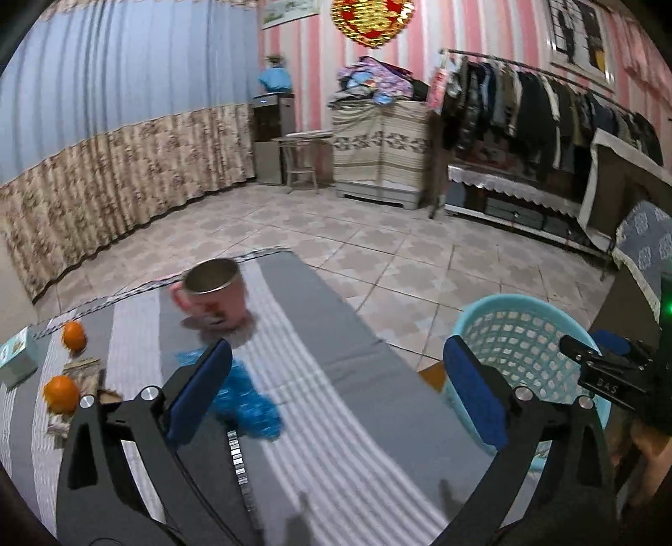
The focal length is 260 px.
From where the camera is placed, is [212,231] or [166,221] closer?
[212,231]

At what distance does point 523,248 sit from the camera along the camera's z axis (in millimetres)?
1483

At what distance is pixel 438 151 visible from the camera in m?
1.861

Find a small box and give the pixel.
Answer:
(17, 357)

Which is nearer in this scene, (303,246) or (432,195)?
(303,246)

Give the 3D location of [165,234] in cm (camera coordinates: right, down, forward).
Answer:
(-136.0, -26.6, 174.6)

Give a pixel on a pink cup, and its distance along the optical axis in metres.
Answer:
[214,294], 0.258 metres

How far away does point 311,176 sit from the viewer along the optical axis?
8.351 feet

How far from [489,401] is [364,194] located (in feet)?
7.080

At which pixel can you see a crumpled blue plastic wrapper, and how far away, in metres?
(248, 399), 0.196 metres

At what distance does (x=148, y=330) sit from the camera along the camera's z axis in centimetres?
28.5

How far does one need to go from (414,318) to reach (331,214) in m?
1.152

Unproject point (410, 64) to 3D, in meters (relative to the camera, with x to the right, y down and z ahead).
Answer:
(0.670, -1.810, 1.722)

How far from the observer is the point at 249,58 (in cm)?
212.6

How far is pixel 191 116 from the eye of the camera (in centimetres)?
193.3

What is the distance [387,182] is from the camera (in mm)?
1962

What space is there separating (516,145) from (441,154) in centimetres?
65.3

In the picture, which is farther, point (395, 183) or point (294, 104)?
point (294, 104)

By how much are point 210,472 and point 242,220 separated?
6.326 feet

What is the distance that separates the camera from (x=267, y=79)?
2.143 m

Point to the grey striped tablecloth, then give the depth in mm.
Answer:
(319,357), 268 mm
